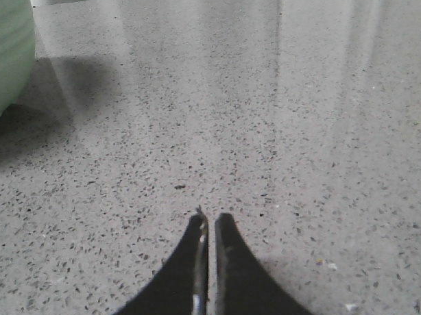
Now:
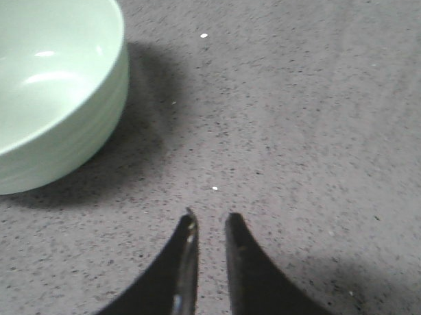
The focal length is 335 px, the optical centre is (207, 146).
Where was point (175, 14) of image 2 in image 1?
[104, 37]
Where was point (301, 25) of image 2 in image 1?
[222, 32]
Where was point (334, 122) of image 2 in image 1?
[258, 82]
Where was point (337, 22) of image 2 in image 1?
[254, 27]
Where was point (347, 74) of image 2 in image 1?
[267, 53]
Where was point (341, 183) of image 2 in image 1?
[269, 121]
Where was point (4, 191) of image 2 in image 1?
out of view
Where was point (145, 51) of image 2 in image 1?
[69, 60]
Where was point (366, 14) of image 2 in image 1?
[279, 20]
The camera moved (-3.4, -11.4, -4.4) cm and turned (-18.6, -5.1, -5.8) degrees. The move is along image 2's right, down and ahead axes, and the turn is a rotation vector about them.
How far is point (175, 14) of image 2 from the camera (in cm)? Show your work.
Match in image 1: (104, 37)
Lens distortion: small
Without the rotation = (104, 37) rotated by (18.6, 5.1, 5.8) degrees = (139, -109)
Shift in y = -109 - 14 = -123 px
Pixels from centre = -109 - 146 = -255 px
Depth = (focal length · move down - pixels from centre · move ahead) / shift = (335 · (-11.4) - (-255) · (-4.4)) / (-123) = (-3819 - 1122) / (-123) = -4941 / (-123) = 40.2 cm
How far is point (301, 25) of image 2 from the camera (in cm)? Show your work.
Match in image 1: (222, 32)
Lens distortion: small
Without the rotation = (222, 32) rotated by (18.6, 5.1, 5.8) degrees = (278, -108)
Shift in y = -108 - 25 = -133 px
Pixels from centre = -108 - 146 = -254 px
Depth = (focal length · move down - pixels from centre · move ahead) / shift = (335 · (-11.4) - (-254) · (-4.4)) / (-133) = (-3819 - 1117.6) / (-133) = -4936.6 / (-133) = 37.1 cm
